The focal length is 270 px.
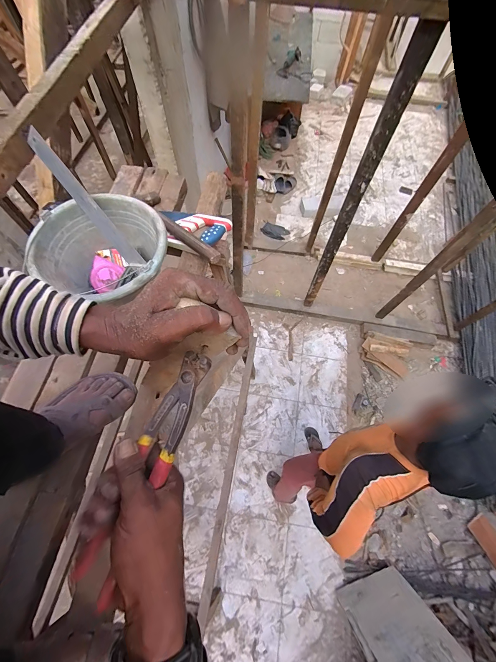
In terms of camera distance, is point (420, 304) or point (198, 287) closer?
point (198, 287)

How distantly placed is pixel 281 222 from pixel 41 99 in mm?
2304

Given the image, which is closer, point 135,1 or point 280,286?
point 135,1

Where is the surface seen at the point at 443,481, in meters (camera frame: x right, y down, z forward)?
(0.434, 0.333, 0.593)

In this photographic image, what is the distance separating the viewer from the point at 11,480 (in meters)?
0.387

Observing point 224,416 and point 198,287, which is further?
point 224,416

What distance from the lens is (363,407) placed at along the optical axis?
1990 millimetres

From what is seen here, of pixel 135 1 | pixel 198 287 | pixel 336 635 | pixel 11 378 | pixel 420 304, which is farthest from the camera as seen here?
pixel 420 304

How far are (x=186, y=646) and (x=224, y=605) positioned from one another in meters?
1.824

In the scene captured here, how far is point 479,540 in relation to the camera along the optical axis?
5.476ft

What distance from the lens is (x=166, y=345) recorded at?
217mm

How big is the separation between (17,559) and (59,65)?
963 millimetres

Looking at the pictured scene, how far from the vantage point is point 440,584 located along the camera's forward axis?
5.095ft

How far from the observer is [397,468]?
716 mm

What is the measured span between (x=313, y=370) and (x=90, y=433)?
1804mm

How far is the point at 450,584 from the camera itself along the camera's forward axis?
5.105ft

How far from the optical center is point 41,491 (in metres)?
0.467

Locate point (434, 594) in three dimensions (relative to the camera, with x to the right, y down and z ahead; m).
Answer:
(1.063, 1.501, 1.525)

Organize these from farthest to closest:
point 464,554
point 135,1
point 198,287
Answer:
point 464,554 → point 135,1 → point 198,287

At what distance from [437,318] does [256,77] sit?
216.0 centimetres

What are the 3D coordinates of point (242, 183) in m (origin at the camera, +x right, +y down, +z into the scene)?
(-0.025, -0.714, 1.298)

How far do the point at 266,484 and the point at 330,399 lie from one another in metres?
0.736

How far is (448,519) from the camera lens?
172.7 cm
